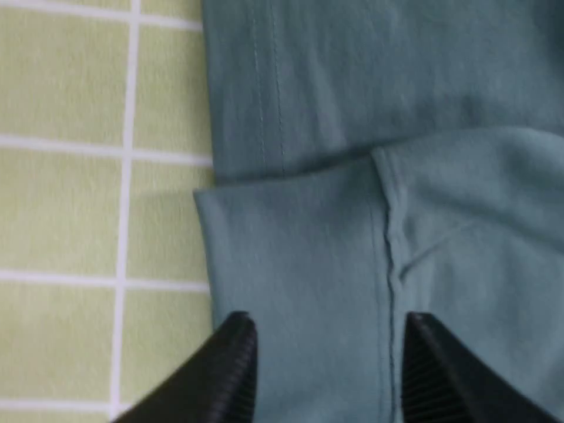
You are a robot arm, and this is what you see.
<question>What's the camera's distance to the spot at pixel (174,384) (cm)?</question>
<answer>8.5 cm</answer>
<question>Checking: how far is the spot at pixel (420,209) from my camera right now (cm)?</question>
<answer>17.2 cm</answer>
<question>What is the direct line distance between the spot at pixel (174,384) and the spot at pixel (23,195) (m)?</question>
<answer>0.106 m</answer>
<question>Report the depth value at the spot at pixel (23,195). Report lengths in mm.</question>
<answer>166 mm</answer>
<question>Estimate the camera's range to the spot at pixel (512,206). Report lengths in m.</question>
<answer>0.173 m</answer>
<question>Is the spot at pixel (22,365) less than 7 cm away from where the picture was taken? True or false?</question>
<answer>False</answer>
